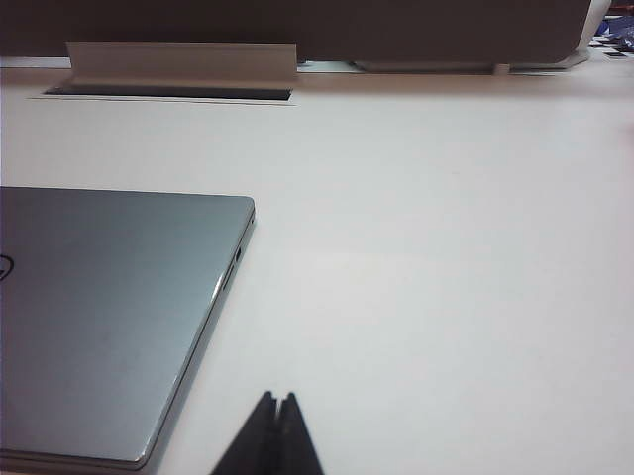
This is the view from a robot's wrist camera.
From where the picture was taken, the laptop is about 30 cm away.
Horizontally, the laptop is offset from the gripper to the left.
